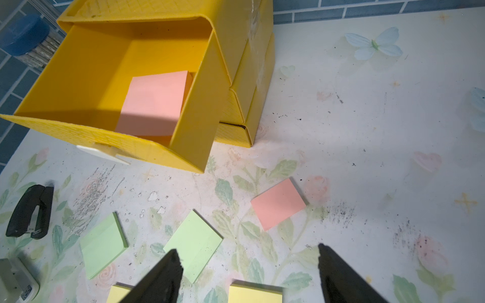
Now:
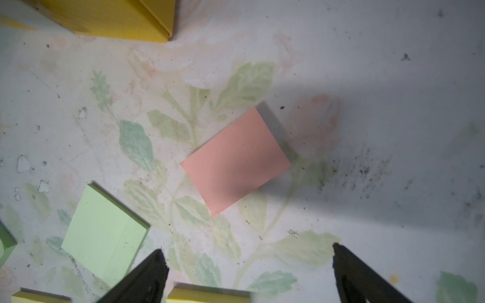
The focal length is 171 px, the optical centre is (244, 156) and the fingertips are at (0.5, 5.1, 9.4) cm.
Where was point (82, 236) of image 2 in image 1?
[180, 241]
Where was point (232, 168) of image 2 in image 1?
[276, 206]
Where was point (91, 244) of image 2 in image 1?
[185, 246]
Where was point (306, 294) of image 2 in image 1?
[317, 289]
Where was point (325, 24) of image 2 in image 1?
[319, 149]
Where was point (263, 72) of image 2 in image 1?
[291, 164]
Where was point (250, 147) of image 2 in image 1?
[286, 196]
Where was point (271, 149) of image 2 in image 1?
[296, 198]
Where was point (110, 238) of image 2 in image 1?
[198, 244]
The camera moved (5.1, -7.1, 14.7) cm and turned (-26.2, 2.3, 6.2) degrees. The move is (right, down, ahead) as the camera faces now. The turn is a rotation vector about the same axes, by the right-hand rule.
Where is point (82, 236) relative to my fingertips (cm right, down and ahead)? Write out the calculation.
In image 1: (180, 241)
Lens distortion: small
Without the rotation = (180, 241) rotated by (26.2, -2.3, -6.2) degrees = (184, 163)
Parallax in x = 184 - 82 = 102 px
Pixels from centre = 184 - 244 = -60 px
Depth = (focal length * move right - pixels from centre * move ahead) / parallax = (171 * 5.1 - (-60) * 14.7) / 102 = (872.1 - (-882)) / 102 = 1754.1 / 102 = 17.2 cm
Right of the camera ~ -16.5 cm
Down from the camera ~ 7.4 cm
From the fingertips = (right, down, depth) - fingertips = (-16.5, 7.4, 17.2) - (0.5, 5.1, 9.4) = (-17.0, 2.3, 7.8) cm
Would the fingertips close on that exact spot? no
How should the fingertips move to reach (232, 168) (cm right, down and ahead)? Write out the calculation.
In image 1: (276, 206)
Lens distortion: small, but non-square pixels can throw off triangulation
Estimated depth ~ 14.3 cm
Right of the camera = (x - centre x) * depth / focal length = (232 - 244) * 14.3 / 171 = -1.0 cm
Down from the camera = (y - centre y) * depth / focal length = (168 - 156) * 14.3 / 171 = 1.0 cm
From the fingertips = (right, down, depth) - fingertips = (-1.0, 1.0, 14.3) - (0.5, 5.1, 9.4) = (-1.5, -4.1, 4.9) cm
Would the fingertips close on that exact spot? no
